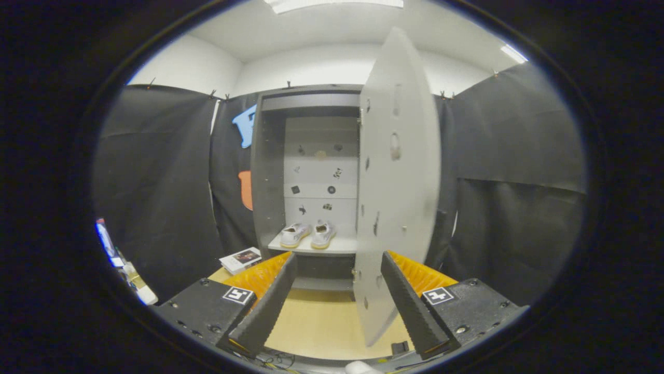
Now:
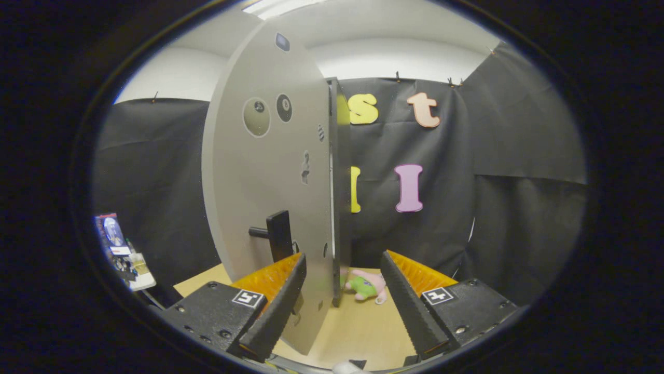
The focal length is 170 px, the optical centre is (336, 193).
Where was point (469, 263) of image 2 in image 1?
[454, 254]
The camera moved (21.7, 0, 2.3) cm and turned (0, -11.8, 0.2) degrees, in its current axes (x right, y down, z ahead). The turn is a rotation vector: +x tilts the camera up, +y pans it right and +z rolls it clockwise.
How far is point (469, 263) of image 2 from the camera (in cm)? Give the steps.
In image 1: (454, 254)
Lens distortion: too large to triangulate
Depth by eye ≈ 75.8 cm
